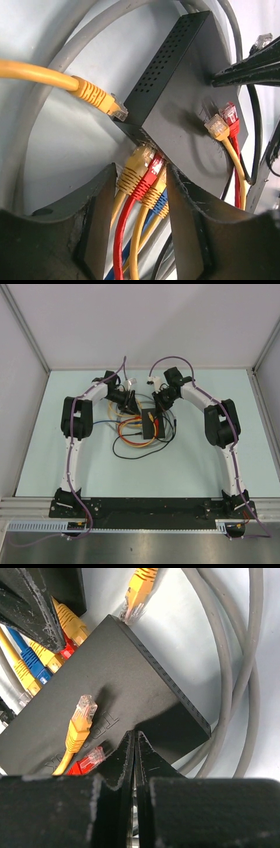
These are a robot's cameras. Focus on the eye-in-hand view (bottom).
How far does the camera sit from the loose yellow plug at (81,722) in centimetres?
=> ~15cm
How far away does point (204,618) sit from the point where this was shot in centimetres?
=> ~17cm
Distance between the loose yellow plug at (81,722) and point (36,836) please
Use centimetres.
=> ~13cm
